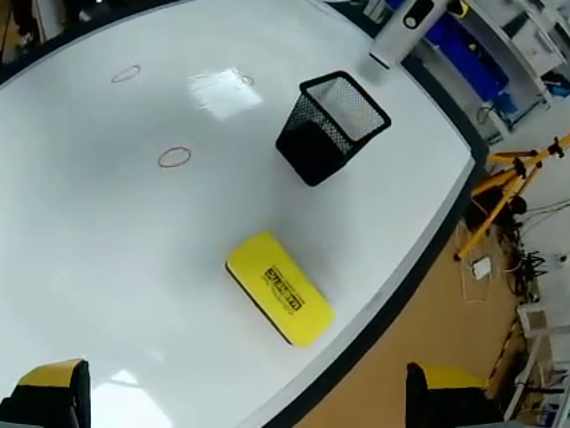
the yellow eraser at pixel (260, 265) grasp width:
5.2 centimeters
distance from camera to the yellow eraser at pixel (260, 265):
25.1 centimeters
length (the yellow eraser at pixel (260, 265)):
10.9 centimeters
